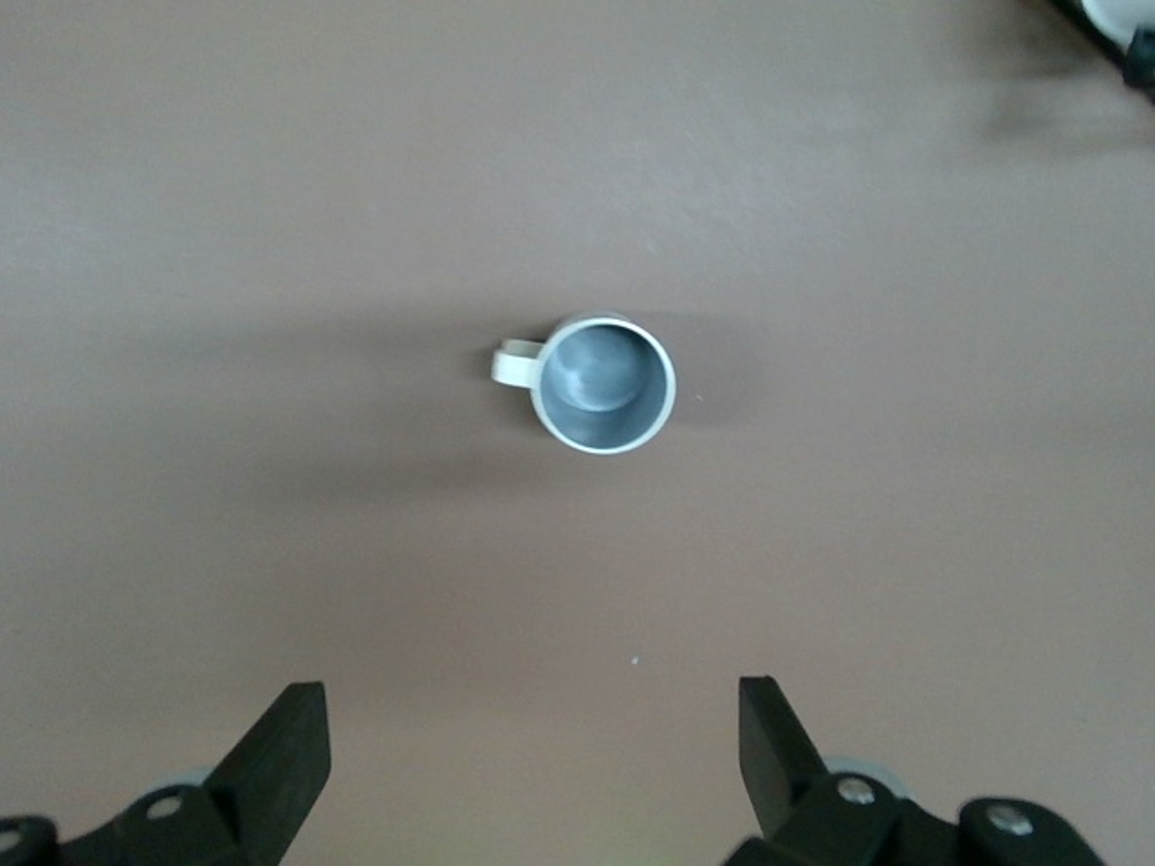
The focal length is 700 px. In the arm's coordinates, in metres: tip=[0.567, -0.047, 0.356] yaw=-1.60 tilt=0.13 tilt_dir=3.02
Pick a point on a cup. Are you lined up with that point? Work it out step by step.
Cup: pixel (600, 379)
Going straight down, the gripper lands at: (568, 399)
Offset right in the picture ≈ 0.024 m
Offset up in the picture ≈ 0.014 m
Picture right, in the arm's axes = (cos(yaw), sin(yaw)) = (cos(-1.60), sin(-1.60)) = (-0.029, -1.000)
Picture up, in the arm's axes = (-sin(yaw), cos(yaw)) = (1.000, -0.029)
Move = offset right × picture right + offset up × picture up = 0.024 × (-0.029, -1.000) + 0.014 × (1.000, -0.029) = (0.013, -0.024) m
New position = tip + move = (0.567, -0.047) + (0.013, -0.024) = (0.580, -0.071) m
Distance to move = √(0.013² + (-0.024)²) = 0.027 m
Lined up (within 0.02 m)? 0.027 ≥ 0.02, so no
